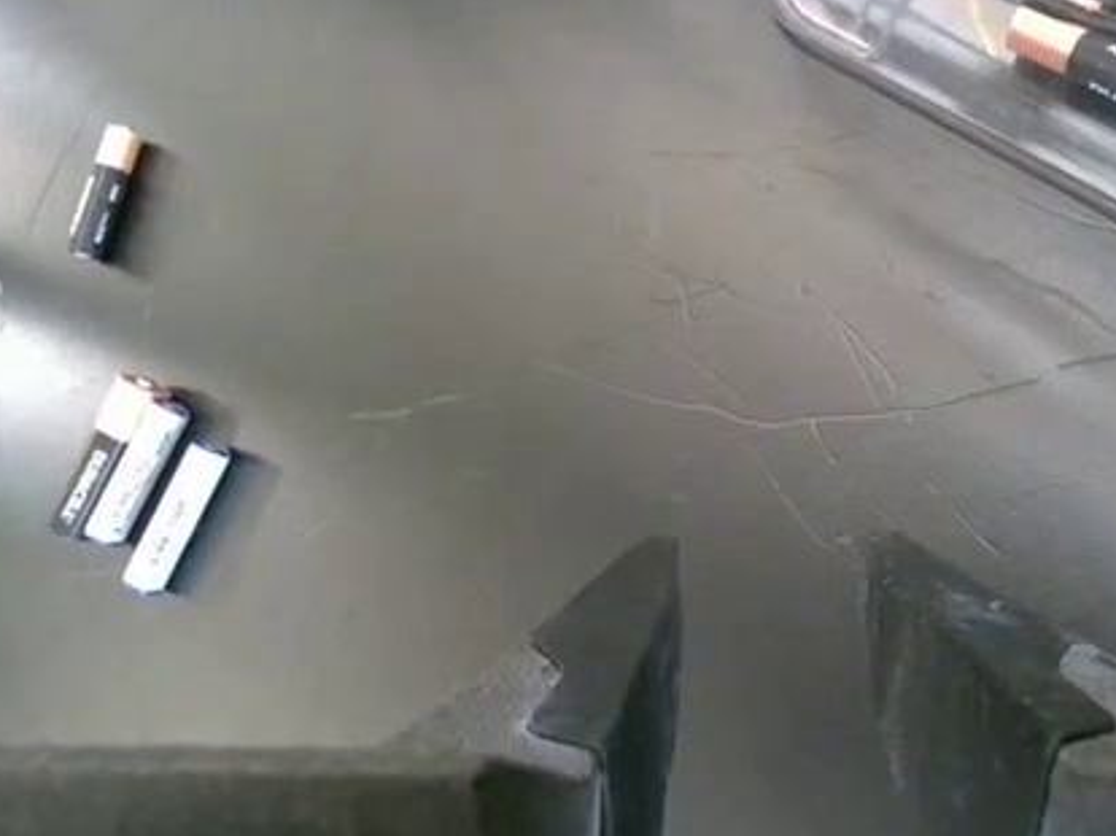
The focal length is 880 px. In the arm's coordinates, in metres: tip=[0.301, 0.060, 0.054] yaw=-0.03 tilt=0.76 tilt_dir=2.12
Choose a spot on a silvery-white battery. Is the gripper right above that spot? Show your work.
Silvery-white battery: pixel (190, 494)
Where the gripper would land: (877, 596)
Offset right in the image ≈ -0.178 m
Offset up in the image ≈ 0.030 m
Image right, in the arm's axes = (cos(yaw), sin(yaw)) = (cos(-0.03), sin(-0.03)) = (1.000, -0.030)
Image up, in the arm's axes = (-sin(yaw), cos(yaw)) = (0.030, 1.000)
Move = offset right × image right + offset up × image up = -0.178 × (1.000, -0.030) + 0.030 × (0.030, 1.000) = (-0.177, 0.035) m
Target = tip + move = (0.301, 0.060) + (-0.177, 0.035) = (0.124, 0.095) m
Distance to move = √((-0.177)² + 0.035²) = 0.180 m
Lined up (within 0.02 m)? 0.180 ≥ 0.02, so no
